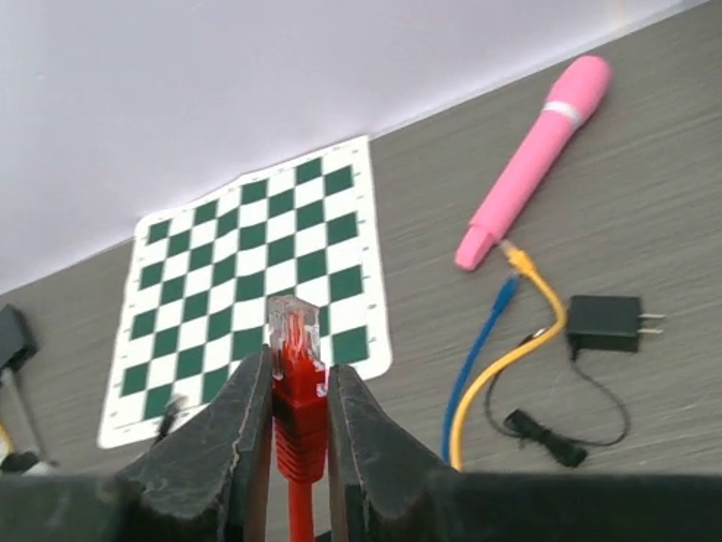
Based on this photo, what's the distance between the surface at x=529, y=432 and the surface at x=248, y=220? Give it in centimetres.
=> 42.3 centimetres
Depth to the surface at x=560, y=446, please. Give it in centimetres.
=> 44.5 centimetres
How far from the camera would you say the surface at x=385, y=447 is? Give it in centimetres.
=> 9.1 centimetres
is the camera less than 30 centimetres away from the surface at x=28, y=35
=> Nope
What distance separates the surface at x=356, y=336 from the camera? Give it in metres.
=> 0.586 metres
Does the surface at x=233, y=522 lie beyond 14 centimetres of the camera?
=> Nope
